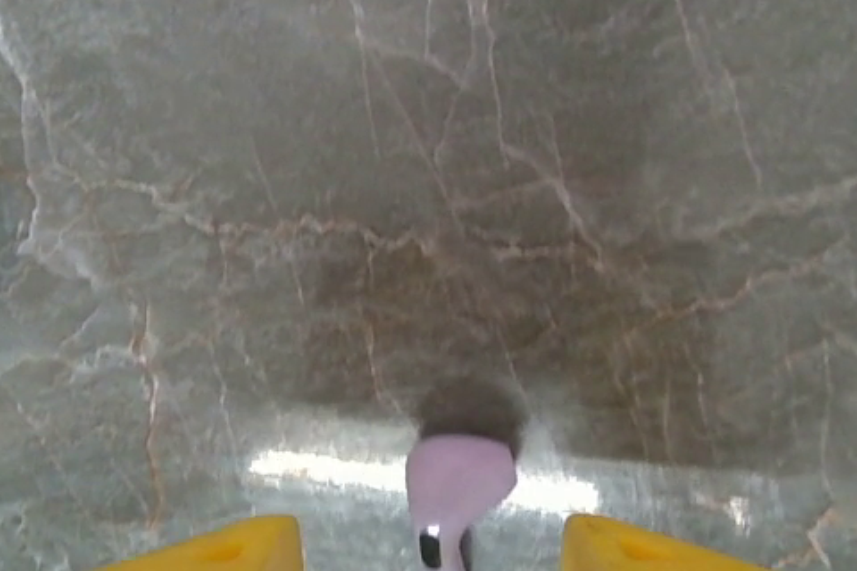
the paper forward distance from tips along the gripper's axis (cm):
not in this picture
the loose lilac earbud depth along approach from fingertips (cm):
0.6
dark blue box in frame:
nope
